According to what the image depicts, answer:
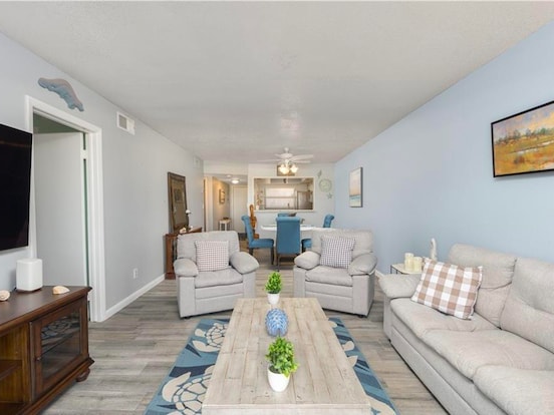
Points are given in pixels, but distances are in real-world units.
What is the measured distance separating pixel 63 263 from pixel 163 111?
6.73 ft

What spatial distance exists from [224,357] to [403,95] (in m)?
3.03

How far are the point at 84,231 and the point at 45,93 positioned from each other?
1381 mm

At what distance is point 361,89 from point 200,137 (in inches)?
119

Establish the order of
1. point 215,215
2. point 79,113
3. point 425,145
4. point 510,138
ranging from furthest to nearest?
1. point 215,215
2. point 425,145
3. point 79,113
4. point 510,138

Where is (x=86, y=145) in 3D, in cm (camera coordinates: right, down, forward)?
(-202, -66, 304)

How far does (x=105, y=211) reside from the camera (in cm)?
319

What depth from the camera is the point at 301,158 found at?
6.04 meters

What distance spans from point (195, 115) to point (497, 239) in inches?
139

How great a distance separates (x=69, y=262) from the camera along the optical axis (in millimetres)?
3050

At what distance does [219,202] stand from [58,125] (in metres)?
7.63

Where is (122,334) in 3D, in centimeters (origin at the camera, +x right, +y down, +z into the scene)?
(-154, 127, 285)

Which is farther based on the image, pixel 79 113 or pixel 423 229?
pixel 423 229

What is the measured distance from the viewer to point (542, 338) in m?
1.62

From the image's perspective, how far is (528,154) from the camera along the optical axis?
6.64ft

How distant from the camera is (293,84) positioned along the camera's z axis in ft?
9.00

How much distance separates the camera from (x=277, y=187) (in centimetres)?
918

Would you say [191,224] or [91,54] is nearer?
[91,54]

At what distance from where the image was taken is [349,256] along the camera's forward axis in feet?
11.8

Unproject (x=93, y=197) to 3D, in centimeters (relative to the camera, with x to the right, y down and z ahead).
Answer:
(-194, -10, 303)

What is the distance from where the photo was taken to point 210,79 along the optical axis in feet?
8.66

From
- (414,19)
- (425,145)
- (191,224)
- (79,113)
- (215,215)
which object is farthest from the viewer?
(215,215)

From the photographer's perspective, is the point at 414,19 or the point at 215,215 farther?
the point at 215,215
